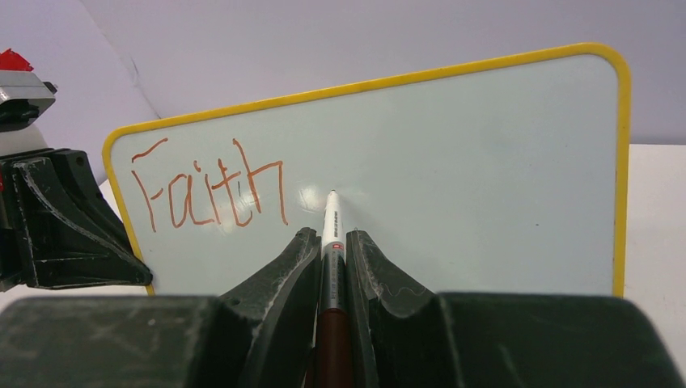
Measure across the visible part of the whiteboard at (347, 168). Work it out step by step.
Real size ≈ 34.8 cm
Edge pixels: (106, 168), (626, 169)
Apparent size = √((626 - 106)² + (169 - 168)²) = 520 px
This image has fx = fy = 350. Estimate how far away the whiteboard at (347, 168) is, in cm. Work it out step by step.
Depth = focal length × real size / apparent size = 350 × 34.8 / 520 = 23.4 cm
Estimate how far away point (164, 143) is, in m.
0.252
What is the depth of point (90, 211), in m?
0.280
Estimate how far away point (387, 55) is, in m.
0.541
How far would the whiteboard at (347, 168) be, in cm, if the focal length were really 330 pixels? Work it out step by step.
Depth = focal length × real size / apparent size = 330 × 34.8 / 520 = 22.1 cm
